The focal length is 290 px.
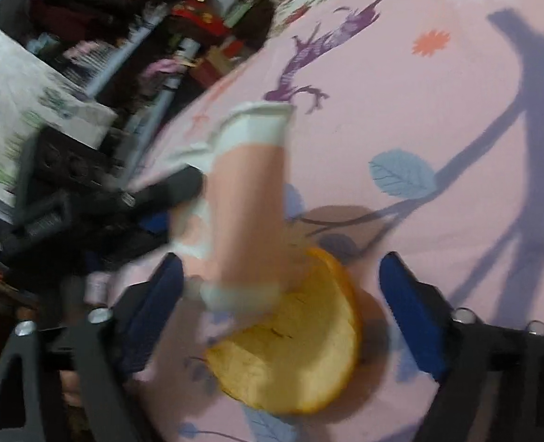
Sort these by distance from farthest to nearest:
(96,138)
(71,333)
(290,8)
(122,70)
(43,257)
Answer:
1. (122,70)
2. (96,138)
3. (290,8)
4. (43,257)
5. (71,333)

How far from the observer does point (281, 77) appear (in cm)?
32.7

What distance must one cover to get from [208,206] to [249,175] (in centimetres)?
2.8

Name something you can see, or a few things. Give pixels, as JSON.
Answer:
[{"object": "orange peel", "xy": [299, 358]}]

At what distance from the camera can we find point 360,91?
0.655ft

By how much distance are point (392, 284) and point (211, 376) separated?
155 mm

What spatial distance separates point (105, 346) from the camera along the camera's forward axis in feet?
0.22

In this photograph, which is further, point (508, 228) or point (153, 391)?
point (153, 391)

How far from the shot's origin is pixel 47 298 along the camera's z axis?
14.2 centimetres

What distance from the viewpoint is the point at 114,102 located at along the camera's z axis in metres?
1.34

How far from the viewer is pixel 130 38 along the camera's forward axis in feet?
4.57

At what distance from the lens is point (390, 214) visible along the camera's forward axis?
0.14m

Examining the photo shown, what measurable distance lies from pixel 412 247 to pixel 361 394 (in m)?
0.07

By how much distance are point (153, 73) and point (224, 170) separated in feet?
5.81

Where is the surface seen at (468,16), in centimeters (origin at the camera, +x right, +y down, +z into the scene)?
(14.9, -14.8, 13.8)

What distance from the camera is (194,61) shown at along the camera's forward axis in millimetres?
1643

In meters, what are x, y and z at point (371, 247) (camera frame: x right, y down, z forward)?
(0.050, 0.014, 0.142)

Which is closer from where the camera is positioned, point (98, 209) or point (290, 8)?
point (98, 209)
